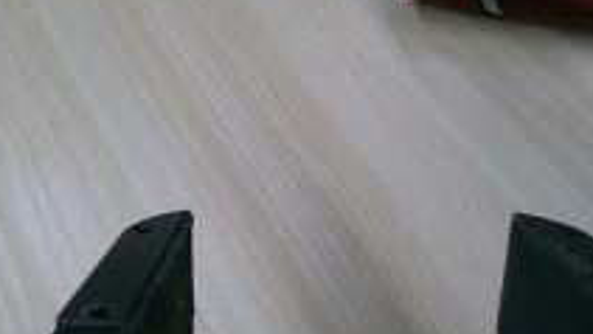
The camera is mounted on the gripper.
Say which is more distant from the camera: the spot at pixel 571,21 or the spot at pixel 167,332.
spot at pixel 571,21
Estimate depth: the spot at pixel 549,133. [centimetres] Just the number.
16.1
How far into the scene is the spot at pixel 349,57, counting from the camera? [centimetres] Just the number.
17.9
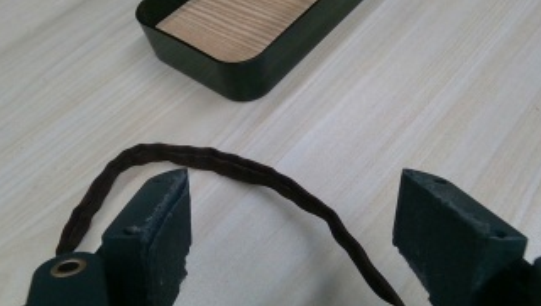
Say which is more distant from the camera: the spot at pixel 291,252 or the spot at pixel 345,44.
spot at pixel 345,44
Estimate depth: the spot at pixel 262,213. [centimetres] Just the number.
17.7
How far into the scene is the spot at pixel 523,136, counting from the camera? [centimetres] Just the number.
18.7
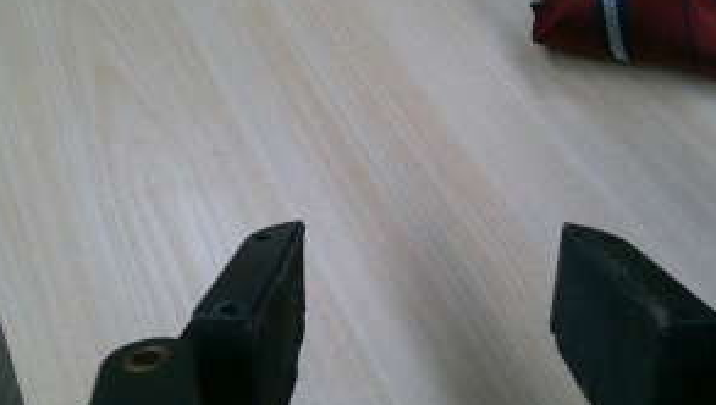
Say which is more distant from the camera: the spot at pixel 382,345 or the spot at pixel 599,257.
spot at pixel 382,345
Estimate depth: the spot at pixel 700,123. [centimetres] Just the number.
15.0
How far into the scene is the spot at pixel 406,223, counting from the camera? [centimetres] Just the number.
16.2
